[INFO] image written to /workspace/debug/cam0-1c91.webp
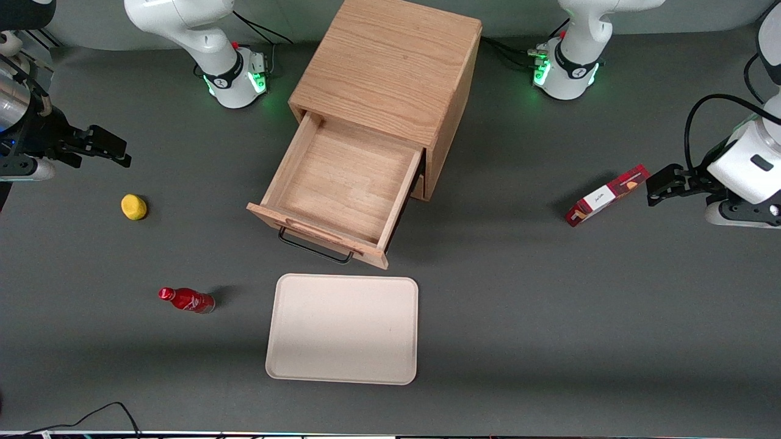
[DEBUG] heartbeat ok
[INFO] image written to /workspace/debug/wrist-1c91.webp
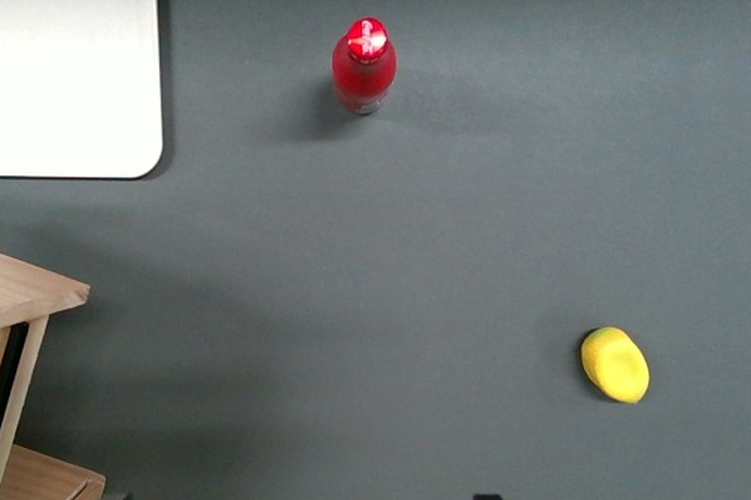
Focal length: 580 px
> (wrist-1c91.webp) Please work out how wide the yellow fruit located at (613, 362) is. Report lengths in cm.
7.9
